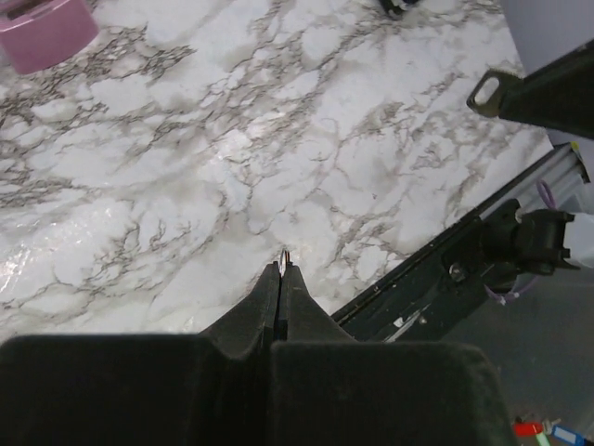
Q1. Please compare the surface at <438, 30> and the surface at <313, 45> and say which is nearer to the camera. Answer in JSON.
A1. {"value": "surface at <313, 45>"}

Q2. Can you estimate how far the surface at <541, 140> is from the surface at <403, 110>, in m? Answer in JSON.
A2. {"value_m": 0.328}

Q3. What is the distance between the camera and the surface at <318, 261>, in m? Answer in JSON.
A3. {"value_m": 0.491}

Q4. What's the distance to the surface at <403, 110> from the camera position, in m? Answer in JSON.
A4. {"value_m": 0.554}

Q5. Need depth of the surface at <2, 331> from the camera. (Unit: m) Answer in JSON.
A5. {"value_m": 0.353}

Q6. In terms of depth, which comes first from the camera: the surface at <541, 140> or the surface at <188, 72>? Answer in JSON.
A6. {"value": "surface at <188, 72>"}

